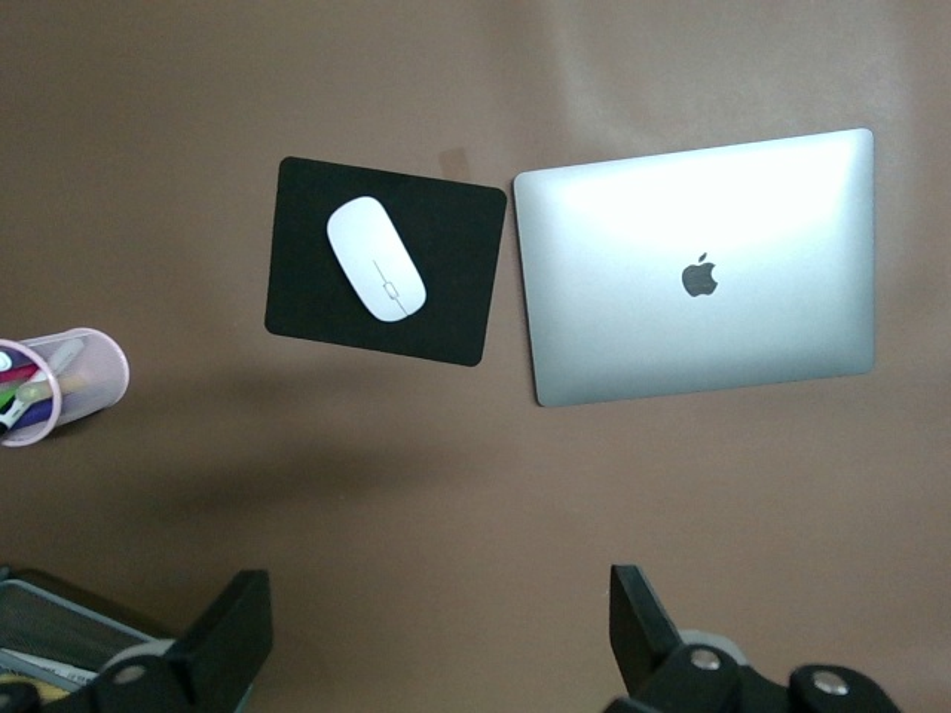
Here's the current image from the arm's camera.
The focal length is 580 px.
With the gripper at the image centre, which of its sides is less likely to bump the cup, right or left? right
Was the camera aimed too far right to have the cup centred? yes
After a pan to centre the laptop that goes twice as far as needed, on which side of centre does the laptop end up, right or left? left
